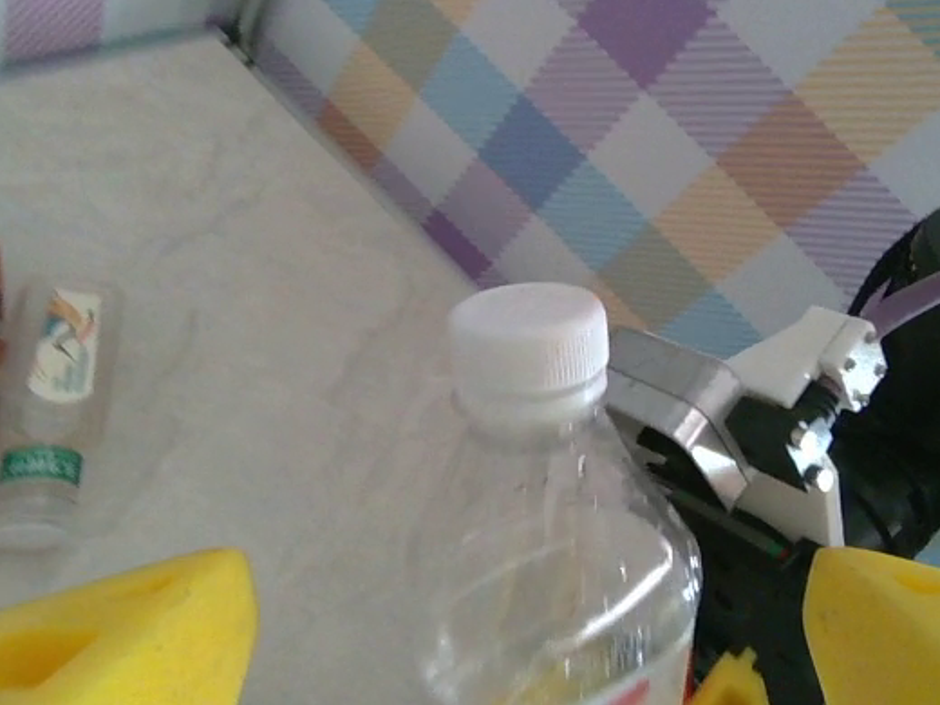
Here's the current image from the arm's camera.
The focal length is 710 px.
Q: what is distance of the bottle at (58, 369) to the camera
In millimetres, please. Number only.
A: 414
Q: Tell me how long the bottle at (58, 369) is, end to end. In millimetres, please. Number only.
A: 163
